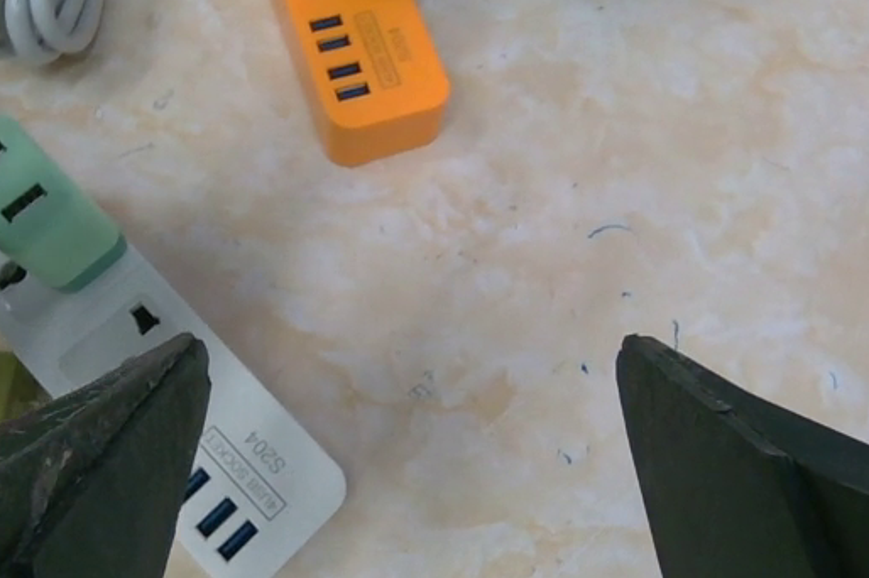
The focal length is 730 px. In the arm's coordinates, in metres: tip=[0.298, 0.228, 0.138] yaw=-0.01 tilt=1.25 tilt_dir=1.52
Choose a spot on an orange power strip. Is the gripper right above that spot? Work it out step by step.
Orange power strip: at (355, 32)
Where the gripper would land: (381, 430)
Gap right in the picture ~ -0.015 m
Gap up in the picture ~ 0.143 m
Picture right, in the arm's axes = (cos(yaw), sin(yaw)) = (cos(-0.01), sin(-0.01)) = (1.000, -0.010)
Picture up, in the arm's axes = (-sin(yaw), cos(yaw)) = (0.010, 1.000)
Move = gap right * picture right + gap up * picture up = -0.015 * (1.000, -0.010) + 0.143 * (0.010, 1.000) = (-0.014, 0.143) m
New position = tip + move = (0.298, 0.228) + (-0.014, 0.143) = (0.284, 0.371) m
Length of the move = sqrt((-0.014)**2 + 0.143**2) = 0.144 m
Lined up (within 0.02 m)? 0.144 >= 0.02, so no
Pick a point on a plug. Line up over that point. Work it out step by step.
Plug: at (32, 210)
Where the gripper would land: (381, 430)
Gap right in the picture ~ -0.099 m
Gap up in the picture ~ 0.046 m
Picture right, in the arm's axes = (cos(yaw), sin(yaw)) = (cos(-0.01), sin(-0.01)) = (1.000, -0.010)
Picture up, in the arm's axes = (-sin(yaw), cos(yaw)) = (0.010, 1.000)
Move = gap right * picture right + gap up * picture up = -0.099 * (1.000, -0.010) + 0.046 * (0.010, 1.000) = (-0.099, 0.047) m
New position = tip + move = (0.298, 0.228) + (-0.099, 0.047) = (0.199, 0.275) m
Length of the move = sqrt((-0.099)**2 + 0.047**2) = 0.110 m
Lined up before moving (within 0.02 m)? 0.110 >= 0.02, so no
